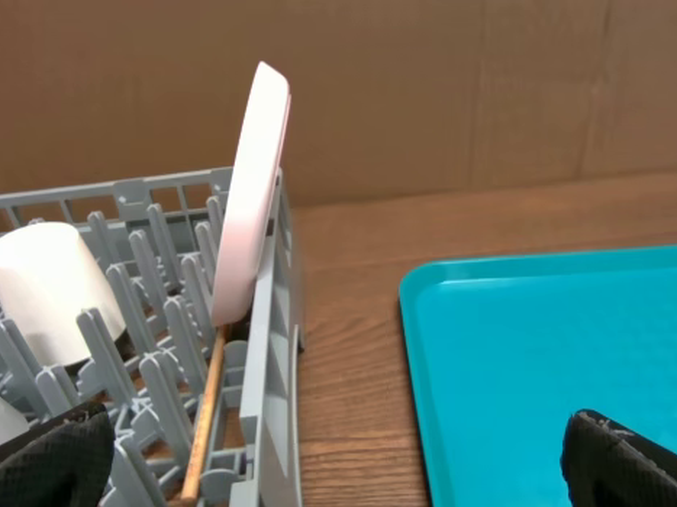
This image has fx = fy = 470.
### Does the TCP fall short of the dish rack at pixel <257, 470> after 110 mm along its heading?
no

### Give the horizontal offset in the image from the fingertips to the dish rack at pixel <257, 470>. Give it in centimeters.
left by 2.9

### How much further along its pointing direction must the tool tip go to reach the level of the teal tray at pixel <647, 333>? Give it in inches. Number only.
8.6

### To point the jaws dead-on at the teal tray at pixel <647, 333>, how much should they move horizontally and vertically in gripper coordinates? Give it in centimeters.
right by 22.9 / down by 13.0

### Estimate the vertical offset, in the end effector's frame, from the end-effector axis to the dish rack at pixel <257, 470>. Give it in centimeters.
down by 6.7

